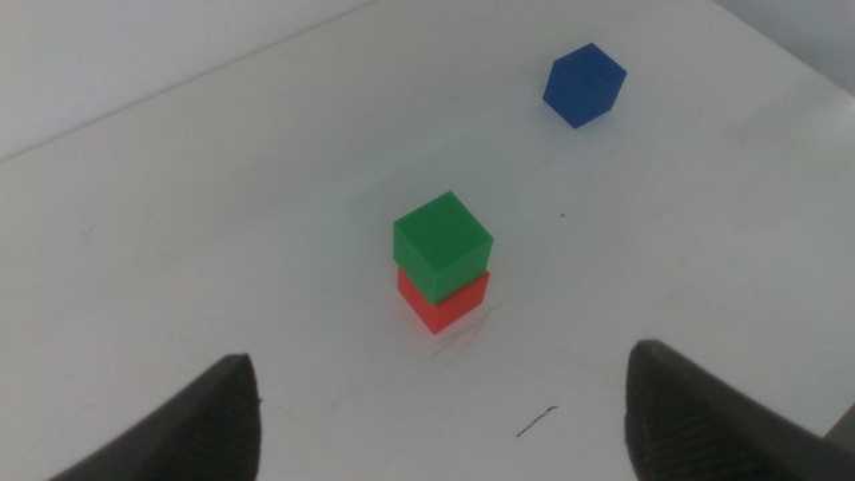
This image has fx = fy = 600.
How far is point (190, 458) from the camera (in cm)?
8.9
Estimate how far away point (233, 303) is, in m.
0.501
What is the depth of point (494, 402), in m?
0.459
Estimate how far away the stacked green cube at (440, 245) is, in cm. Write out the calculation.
Actual span ≈ 6.9 cm
Edge pixels: (417, 208), (467, 286)
Span in the image = √((467 - 417)² + (286 - 208)²) = 93 px
Distance = focal length · actual span / span in the image = 600 · 6.9 / 93 = 44.5 cm
